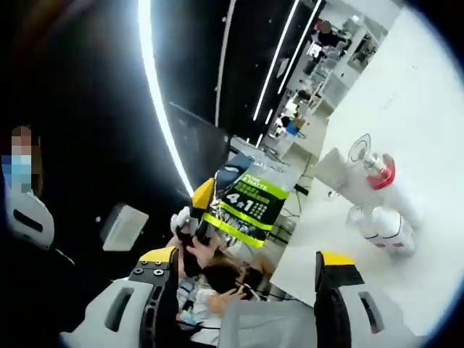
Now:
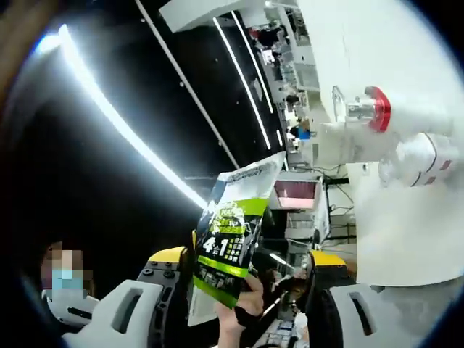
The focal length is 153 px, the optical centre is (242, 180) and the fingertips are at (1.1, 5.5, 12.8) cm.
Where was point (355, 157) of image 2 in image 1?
[339, 189]
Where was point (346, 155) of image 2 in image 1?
[334, 182]
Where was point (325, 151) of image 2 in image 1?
[322, 168]
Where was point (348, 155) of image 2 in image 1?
[335, 183]
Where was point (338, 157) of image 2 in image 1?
[326, 179]
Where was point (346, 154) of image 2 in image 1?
[334, 182]
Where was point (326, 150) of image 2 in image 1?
[322, 168]
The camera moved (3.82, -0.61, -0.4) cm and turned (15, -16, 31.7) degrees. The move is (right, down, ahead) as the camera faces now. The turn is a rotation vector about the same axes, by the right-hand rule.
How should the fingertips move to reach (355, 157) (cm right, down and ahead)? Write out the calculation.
Same point in image 1: (339, 189)
Lens distortion: too large to triangulate
Depth by eye ≈ 13.8 cm
Right of the camera ≈ 12.9 cm
Down from the camera ≈ -2.6 cm
From the fingertips = (right, down, depth) - fingertips = (12.9, -2.6, 13.8) - (1.1, 5.5, 12.8) = (11.8, -8.1, 1.0) cm
Between the fingers? no
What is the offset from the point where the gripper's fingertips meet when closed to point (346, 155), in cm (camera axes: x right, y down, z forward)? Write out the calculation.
Same point in image 1: (334, 182)
Lens distortion: too large to triangulate
Depth by eye ≈ 14.1 cm
Right of the camera ≈ 11.8 cm
Down from the camera ≈ -2.8 cm
From the fingertips = (right, down, depth) - fingertips = (11.8, -2.8, 14.1) - (1.1, 5.5, 12.8) = (10.7, -8.3, 1.3) cm
Between the fingers? no
